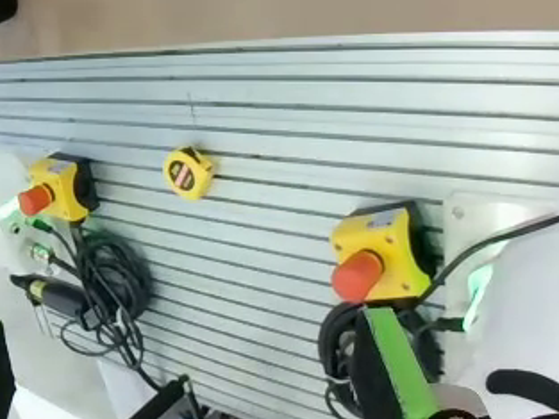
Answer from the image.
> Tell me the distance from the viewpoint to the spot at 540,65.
around 49.6cm
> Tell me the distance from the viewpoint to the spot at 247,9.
around 45.9cm
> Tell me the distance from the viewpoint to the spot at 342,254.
around 62.4cm
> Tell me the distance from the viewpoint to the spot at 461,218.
around 59.6cm
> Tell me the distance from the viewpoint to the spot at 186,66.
around 70.1cm
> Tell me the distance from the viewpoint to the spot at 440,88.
around 55.6cm
